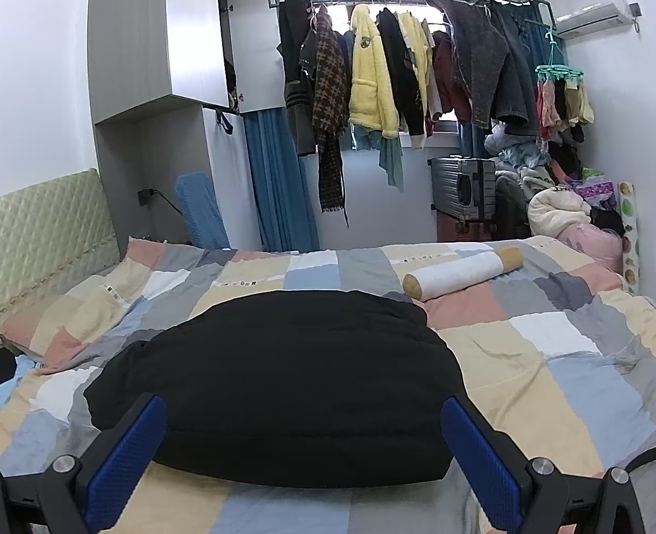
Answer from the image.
The white roll seen at x=461, y=273 — depth?
[A] 30.8 inches
[B] 7.2 inches
[C] 14.9 inches
Answer: [A]
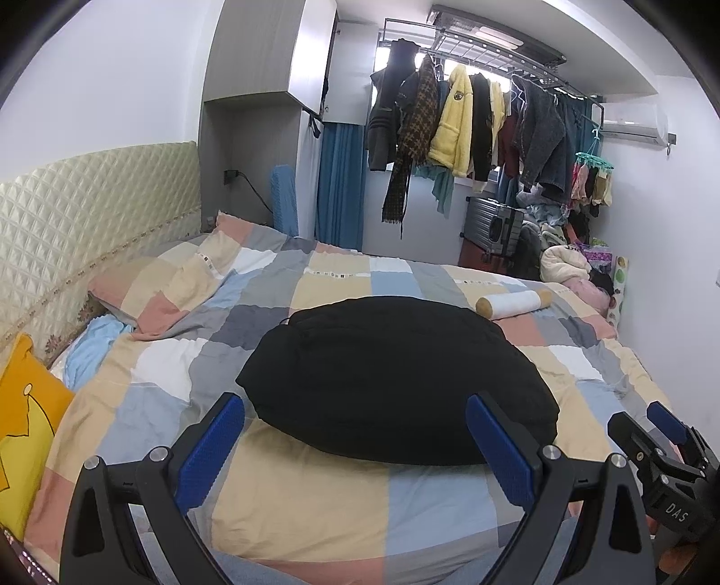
The black garment seen at x=396, y=378 — depth?
[A] 14.5 inches
[B] 23.7 inches
Answer: [A]
